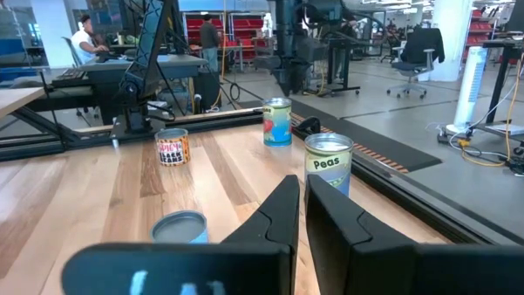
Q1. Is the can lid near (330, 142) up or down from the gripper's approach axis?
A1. Go down.

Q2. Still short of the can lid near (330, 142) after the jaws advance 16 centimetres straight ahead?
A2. yes

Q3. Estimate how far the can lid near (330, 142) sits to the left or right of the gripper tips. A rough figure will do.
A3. Estimate: 6 centimetres to the right.

